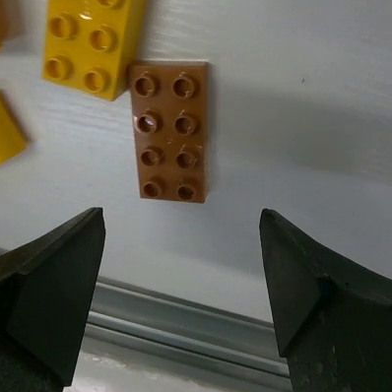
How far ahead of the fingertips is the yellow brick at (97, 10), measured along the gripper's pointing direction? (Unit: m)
around 0.053 meters

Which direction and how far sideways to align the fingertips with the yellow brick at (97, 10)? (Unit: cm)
left by 3.1 centimeters

